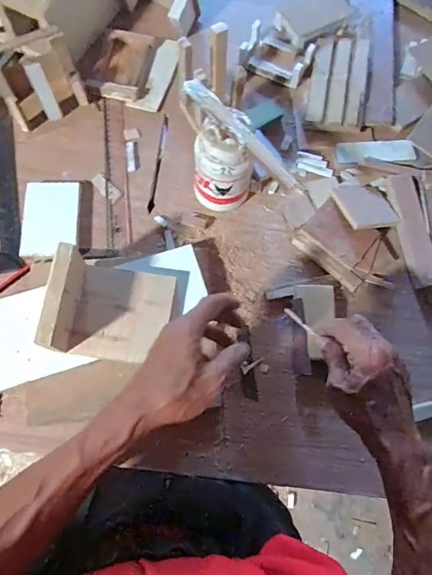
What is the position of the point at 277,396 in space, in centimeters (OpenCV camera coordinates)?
(7.8, 13.8, 52.0)

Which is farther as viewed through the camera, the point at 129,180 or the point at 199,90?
the point at 129,180

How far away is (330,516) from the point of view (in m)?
1.169

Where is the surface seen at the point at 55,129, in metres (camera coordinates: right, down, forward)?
(-0.244, -0.240, 0.623)

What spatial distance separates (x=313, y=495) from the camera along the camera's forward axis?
3.833 feet

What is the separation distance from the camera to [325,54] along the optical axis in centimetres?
67.6

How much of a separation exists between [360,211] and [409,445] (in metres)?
0.325

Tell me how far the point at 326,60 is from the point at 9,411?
70.3 cm

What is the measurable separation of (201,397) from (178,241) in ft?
0.957

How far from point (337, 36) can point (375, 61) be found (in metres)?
0.083

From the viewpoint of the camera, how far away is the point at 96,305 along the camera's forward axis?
1.652ft

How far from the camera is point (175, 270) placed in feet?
1.744

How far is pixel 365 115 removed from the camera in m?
0.638

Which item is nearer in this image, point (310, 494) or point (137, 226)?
point (137, 226)

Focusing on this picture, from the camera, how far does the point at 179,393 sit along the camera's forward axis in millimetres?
330

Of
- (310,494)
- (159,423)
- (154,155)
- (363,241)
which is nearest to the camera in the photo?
(159,423)

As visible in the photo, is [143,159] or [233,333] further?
[143,159]

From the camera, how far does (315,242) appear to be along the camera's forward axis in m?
0.570

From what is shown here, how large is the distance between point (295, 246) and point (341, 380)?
0.245m

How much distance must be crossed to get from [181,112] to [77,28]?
242 millimetres

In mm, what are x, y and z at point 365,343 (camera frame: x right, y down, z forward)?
(138, 51, 376)

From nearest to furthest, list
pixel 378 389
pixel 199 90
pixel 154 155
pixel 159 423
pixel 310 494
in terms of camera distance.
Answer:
1. pixel 159 423
2. pixel 378 389
3. pixel 199 90
4. pixel 154 155
5. pixel 310 494

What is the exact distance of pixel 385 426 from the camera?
0.356 metres
